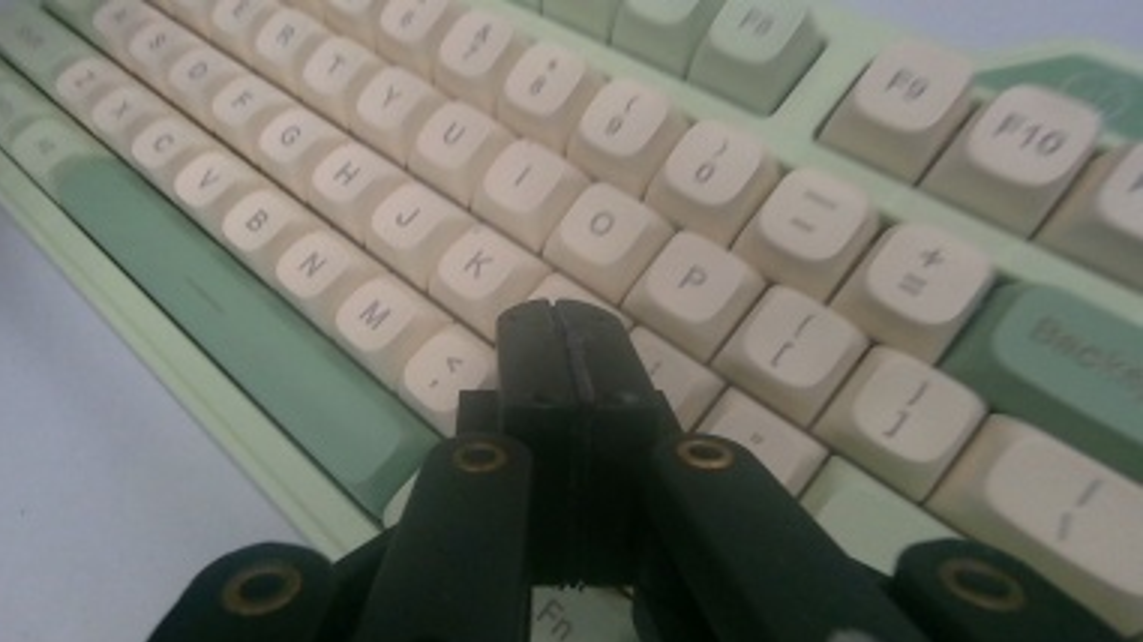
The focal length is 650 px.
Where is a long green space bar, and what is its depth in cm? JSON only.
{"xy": [346, 418], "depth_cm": 11.7}
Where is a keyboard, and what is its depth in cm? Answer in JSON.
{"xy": [310, 175], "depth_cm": 13.7}
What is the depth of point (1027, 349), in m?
0.091
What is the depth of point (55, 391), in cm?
16.8
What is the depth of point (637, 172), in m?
0.118
